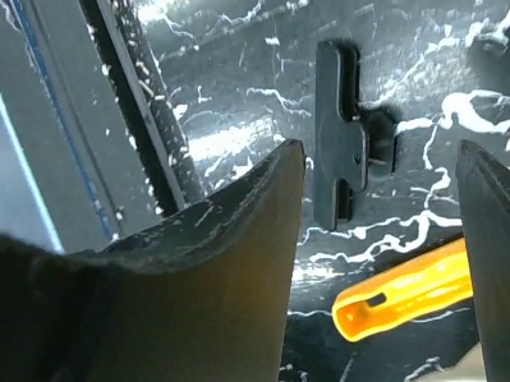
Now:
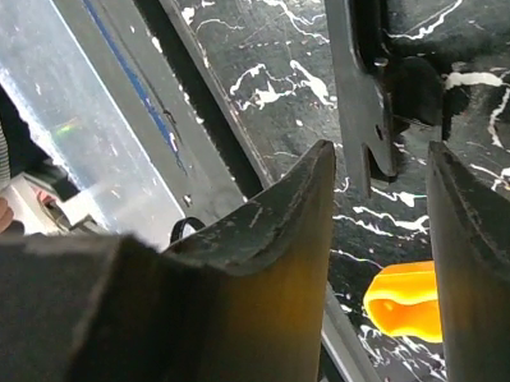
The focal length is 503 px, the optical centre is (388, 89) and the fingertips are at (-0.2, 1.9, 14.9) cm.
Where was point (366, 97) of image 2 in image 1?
[346, 139]
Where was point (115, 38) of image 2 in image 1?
[79, 144]
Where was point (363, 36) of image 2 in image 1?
[345, 101]
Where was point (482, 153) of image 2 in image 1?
[418, 176]
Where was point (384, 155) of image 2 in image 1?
[360, 177]
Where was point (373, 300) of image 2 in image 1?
[341, 308]
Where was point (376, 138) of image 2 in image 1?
[353, 165]
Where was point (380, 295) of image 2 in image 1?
[349, 302]
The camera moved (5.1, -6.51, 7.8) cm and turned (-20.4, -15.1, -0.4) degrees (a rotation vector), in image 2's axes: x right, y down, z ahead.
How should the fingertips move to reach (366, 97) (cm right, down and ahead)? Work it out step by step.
Same point in image 1: (346, 139)
Lens distortion: small
Without the rotation = (346, 139) rotated by (20.4, 15.1, 0.4) degrees = (482, -45)
Parallax in y = -45 - 97 = -142 px
Pixels from centre = -45 - 89 = -134 px
Depth = (focal length * move down - pixels from centre * move ahead) / parallax = (503 * (-6.51) - (-134) * 7.8) / (-142) = (-3274.53 - (-1045.2)) / (-142) = -2229.33 / (-142) = 15.7 cm
Right of the camera = (x - centre x) * depth / focal length = (366 - 388) * 15.7 / 503 = -0.7 cm
Down from the camera = (y - centre y) * depth / focal length = (97 - 89) * 15.7 / 503 = 0.2 cm
Offset = (right, down, depth) - fingertips = (-0.7, 0.2, 15.7) - (-0.2, 1.9, 14.9) = (-0.5, -1.7, 0.8) cm
Between the fingers? no
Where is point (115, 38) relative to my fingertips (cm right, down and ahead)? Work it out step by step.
Same point in image 1: (79, 144)
Lens distortion: small
Without the rotation = (79, 144) rotated by (20.4, 15.1, 0.4) degrees = (235, -36)
Parallax in x = 235 - 115 = 120 px
Pixels from centre = 235 - 388 = -153 px
Depth = (focal length * move right - pixels from centre * move ahead) / parallax = (503 * 5.1 - (-153) * 7.8) / 120 = (2565.3 - (-1193.4)) / 120 = 3758.7 / 120 = 31.3 cm
Right of the camera: about -17.2 cm
Down from the camera: about -3.2 cm
Offset = (right, down, depth) - fingertips = (-17.2, -3.2, 31.3) - (-0.2, 1.9, 14.9) = (-17.0, -5.1, 16.4) cm
Between the fingers? no
